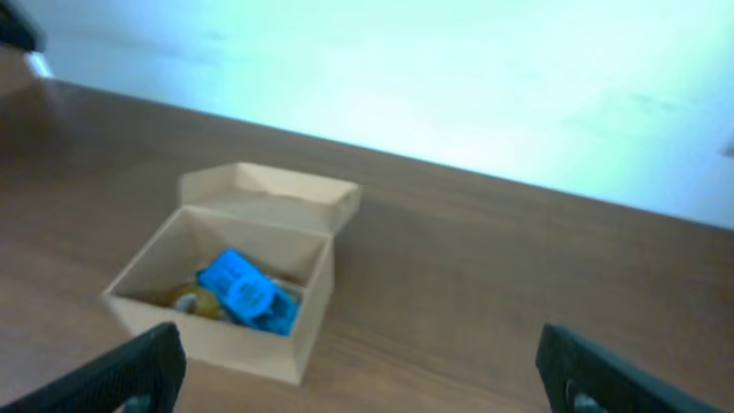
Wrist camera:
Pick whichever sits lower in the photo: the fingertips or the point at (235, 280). The fingertips are lower in the photo.
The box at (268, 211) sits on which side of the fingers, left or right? Left, judging by the image.
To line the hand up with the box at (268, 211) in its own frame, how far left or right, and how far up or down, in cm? The gripper should go 12.3 centimeters to the left and 13.4 centimeters down.
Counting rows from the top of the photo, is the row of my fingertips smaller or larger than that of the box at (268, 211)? The row number is larger for the fingertips.
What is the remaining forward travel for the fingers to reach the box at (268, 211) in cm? Approx. 35.6 centimeters.
